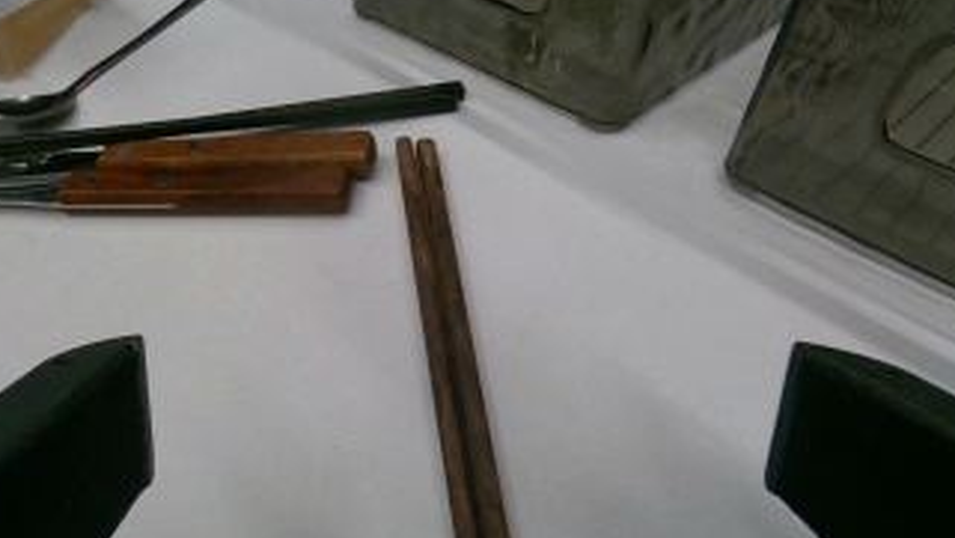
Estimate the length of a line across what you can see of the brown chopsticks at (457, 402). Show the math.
True size ≈ 1.2 cm
Edges: (435, 407), (482, 398)
Apparent size = √((482 - 435)² + (407 - 398)²) = 48 px
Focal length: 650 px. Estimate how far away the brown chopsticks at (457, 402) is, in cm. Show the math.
Distance from the camera = focal length × true size / apparent size = 650 × 1.2 / 48 = 16.2 cm
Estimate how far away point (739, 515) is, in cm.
14.0
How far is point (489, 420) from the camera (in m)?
0.160
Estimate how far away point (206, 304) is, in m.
0.190
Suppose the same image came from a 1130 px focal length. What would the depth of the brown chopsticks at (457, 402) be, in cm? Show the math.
Distance from the camera = focal length × true size / apparent size = 1130 × 1.2 / 48 = 28.2 cm
